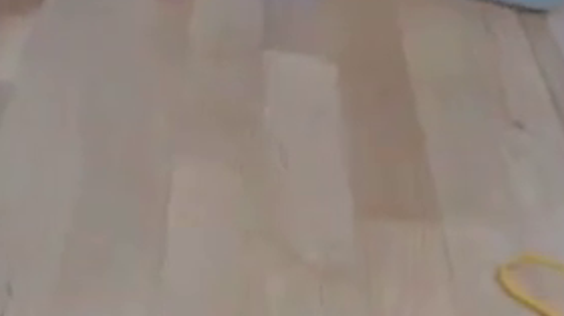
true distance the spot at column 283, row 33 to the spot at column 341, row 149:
4.2 in
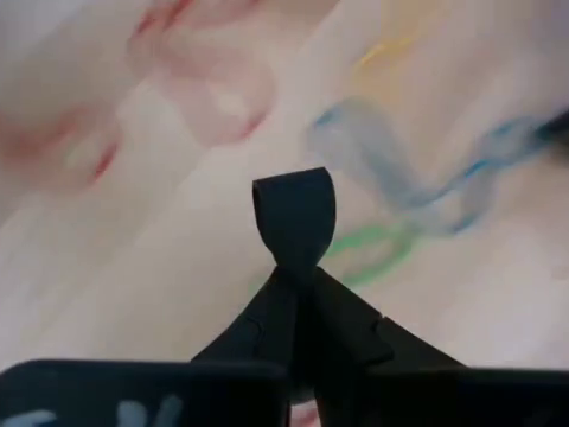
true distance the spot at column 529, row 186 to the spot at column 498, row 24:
3.9 in
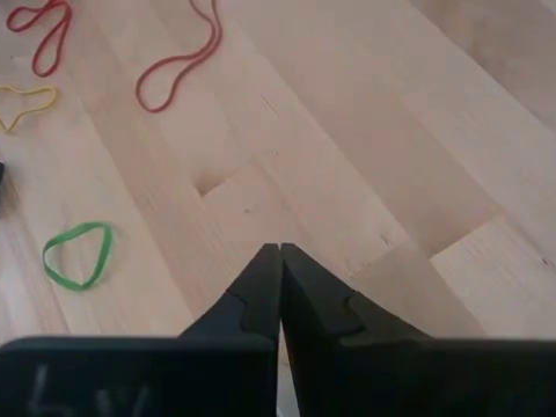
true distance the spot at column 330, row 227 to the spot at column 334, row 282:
6.2 in
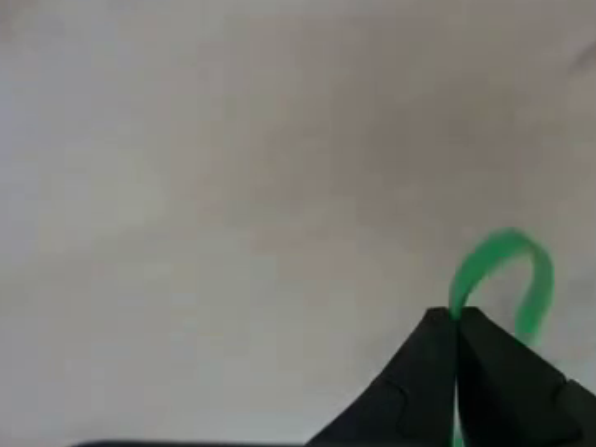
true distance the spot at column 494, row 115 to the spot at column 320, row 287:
2.3 in
